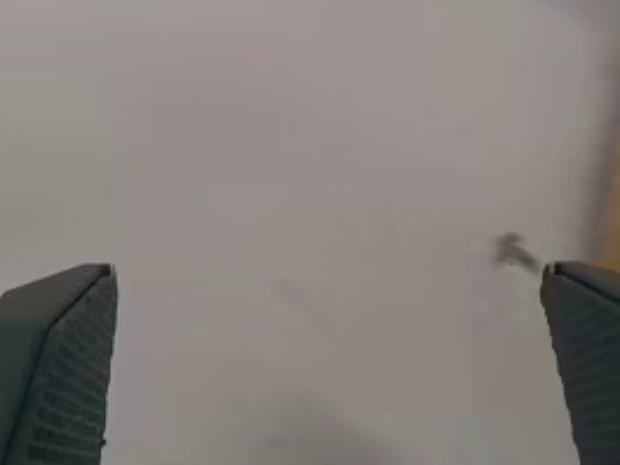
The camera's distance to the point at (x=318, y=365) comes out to 13.4 cm.
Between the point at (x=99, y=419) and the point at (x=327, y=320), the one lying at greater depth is the point at (x=327, y=320).
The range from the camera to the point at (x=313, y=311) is 14.1 cm.
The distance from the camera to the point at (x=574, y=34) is 20.1 cm.
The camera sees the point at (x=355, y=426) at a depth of 12.9 cm.
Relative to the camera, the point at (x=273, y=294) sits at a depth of 14.2 cm.
